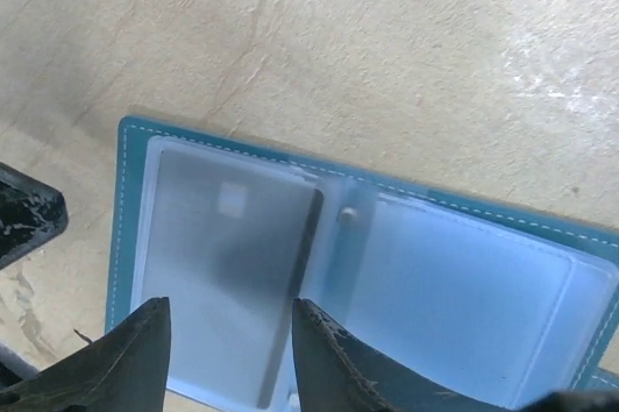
> What's the left-right separation from the fingertips to the card holder located at (482, 288), in cm?
7.3 cm to the right
